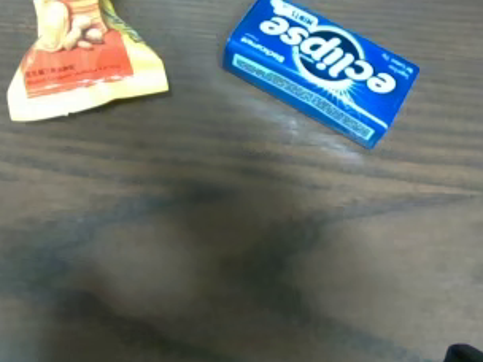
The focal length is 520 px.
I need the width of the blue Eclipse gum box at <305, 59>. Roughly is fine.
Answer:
Just about 4 centimetres.
